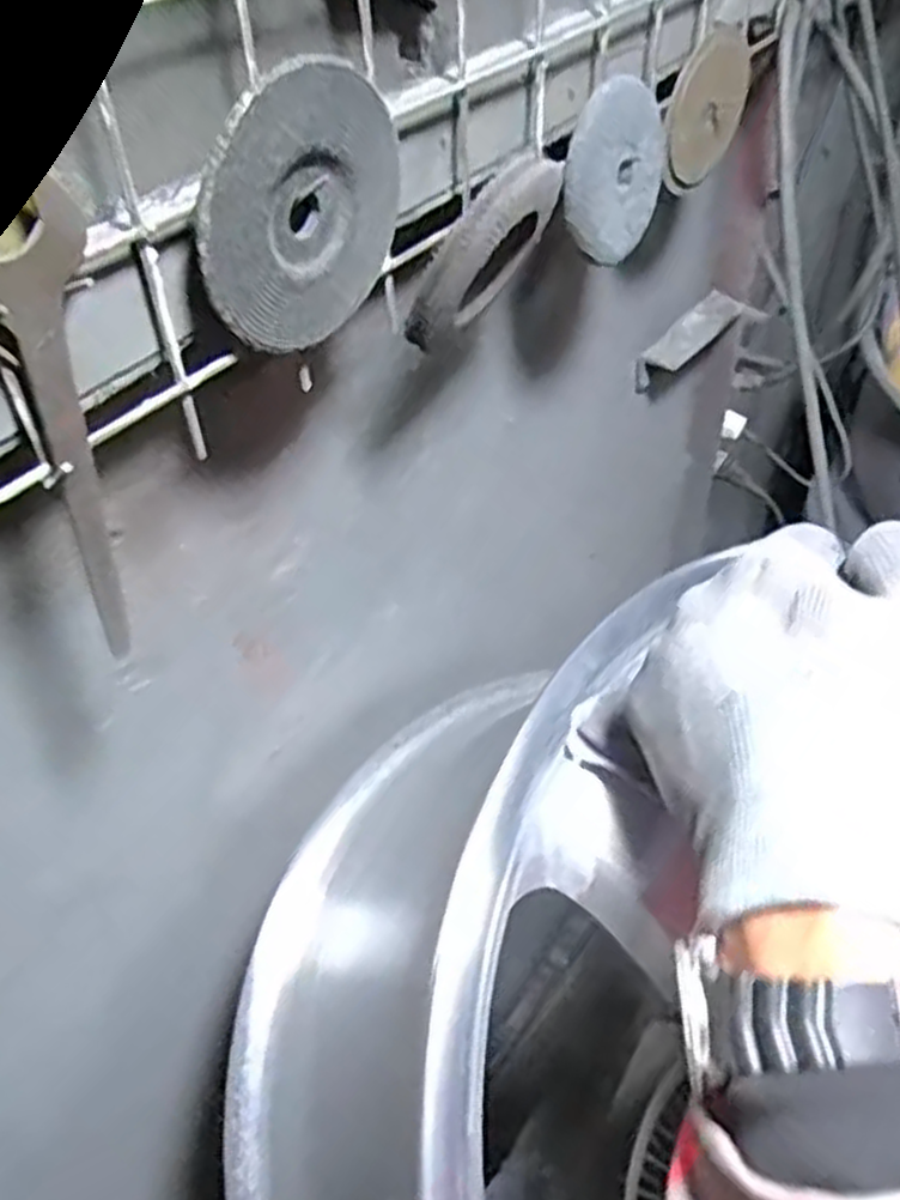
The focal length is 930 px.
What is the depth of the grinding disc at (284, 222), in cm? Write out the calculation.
Opposite edges: (302, 55), (300, 352)
Physical span: about 10.4 cm
Span in pixels = sqrt((302 - 300)^2 + (352 - 55)^2) = 297 px
Depth = focal length * physical span / span in pixels = 930 * 10.4 / 297 = 32.6 cm
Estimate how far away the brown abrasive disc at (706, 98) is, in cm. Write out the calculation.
Opposite edges: (733, 24), (676, 194)
Physical span: about 10.2 cm
Span in pixels = sqrt((733 - 676)^2 + (194 - 24)^2) = 179 px
Depth = focal length * physical span / span in pixels = 930 * 10.2 / 179 = 53.0 cm
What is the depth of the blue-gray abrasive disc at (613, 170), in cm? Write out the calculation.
Opposite edges: (623, 74), (604, 266)
Physical span: about 9.8 cm
Span in pixels = sqrt((623 - 604)^2 + (266 - 74)^2) = 193 px
Depth = focal length * physical span / span in pixels = 930 * 9.8 / 193 = 47.2 cm
